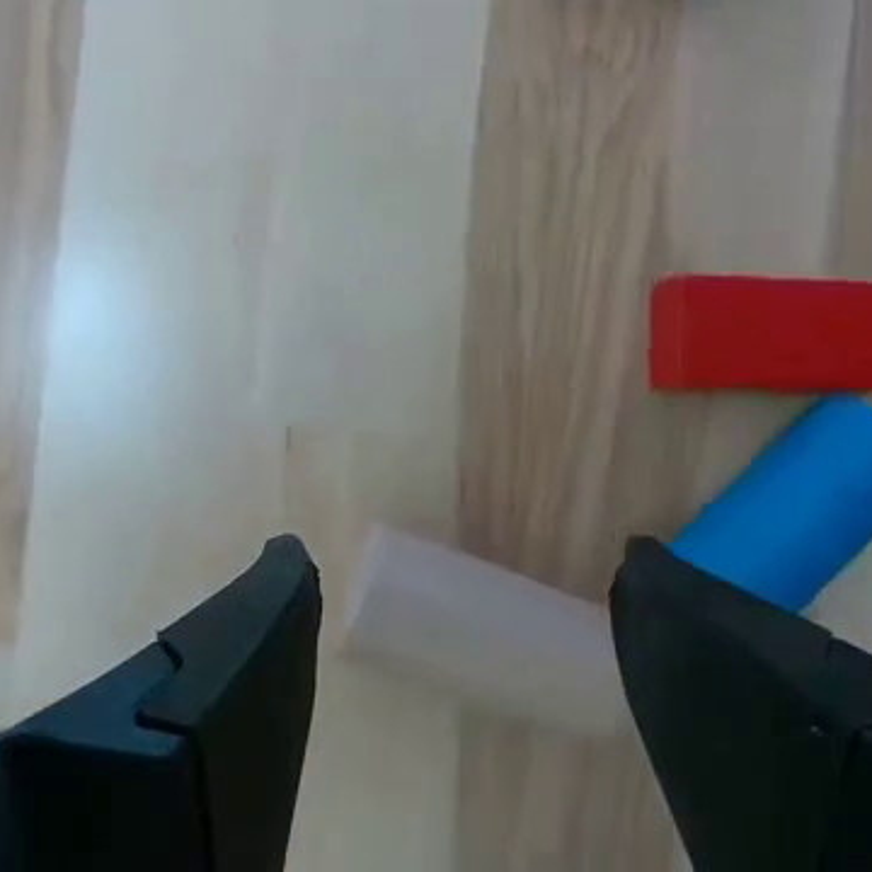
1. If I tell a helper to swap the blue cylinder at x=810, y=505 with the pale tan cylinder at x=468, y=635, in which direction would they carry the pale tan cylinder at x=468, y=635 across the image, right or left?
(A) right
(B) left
(A)
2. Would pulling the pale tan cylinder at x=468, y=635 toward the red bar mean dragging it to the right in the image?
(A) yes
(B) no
(A)
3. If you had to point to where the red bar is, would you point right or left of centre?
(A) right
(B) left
(A)
